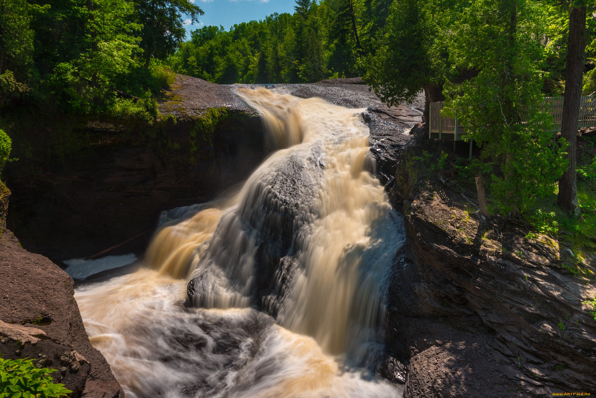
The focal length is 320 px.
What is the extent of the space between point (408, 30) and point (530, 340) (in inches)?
398

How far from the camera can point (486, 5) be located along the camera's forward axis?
7625 mm

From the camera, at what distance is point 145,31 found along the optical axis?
16.9m

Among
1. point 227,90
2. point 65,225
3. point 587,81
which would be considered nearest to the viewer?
point 587,81

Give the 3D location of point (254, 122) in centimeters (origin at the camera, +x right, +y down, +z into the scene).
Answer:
(-224, -397, 1662)

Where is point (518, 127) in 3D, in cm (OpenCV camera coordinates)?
(502, -163, 730)

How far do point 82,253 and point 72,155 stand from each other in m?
4.61

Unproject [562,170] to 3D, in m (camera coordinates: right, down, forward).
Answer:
(5.74, -0.61, 6.95)

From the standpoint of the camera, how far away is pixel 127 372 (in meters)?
7.74

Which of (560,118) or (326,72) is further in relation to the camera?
(326,72)

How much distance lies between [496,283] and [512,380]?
1.73 metres

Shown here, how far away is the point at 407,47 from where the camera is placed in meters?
11.5

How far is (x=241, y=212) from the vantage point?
12461 millimetres

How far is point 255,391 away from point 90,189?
12184 mm

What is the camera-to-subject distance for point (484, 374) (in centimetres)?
608

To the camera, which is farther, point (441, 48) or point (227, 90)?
point (227, 90)

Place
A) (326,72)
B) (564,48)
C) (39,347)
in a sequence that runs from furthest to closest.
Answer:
(326,72)
(564,48)
(39,347)

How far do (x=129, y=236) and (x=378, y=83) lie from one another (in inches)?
530

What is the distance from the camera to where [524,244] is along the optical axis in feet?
22.7

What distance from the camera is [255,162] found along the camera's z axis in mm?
17266

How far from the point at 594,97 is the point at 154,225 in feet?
58.0

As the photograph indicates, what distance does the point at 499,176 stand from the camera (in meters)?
9.90

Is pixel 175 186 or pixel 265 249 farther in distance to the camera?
pixel 175 186
